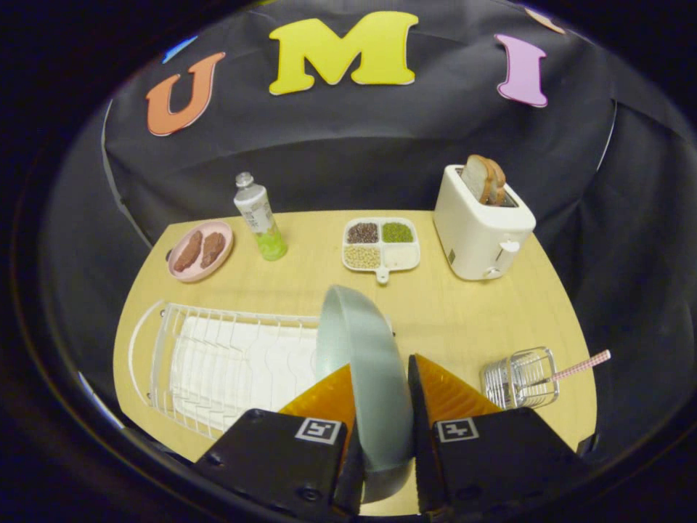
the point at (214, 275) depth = 0.502 m
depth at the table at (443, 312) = 0.390 m
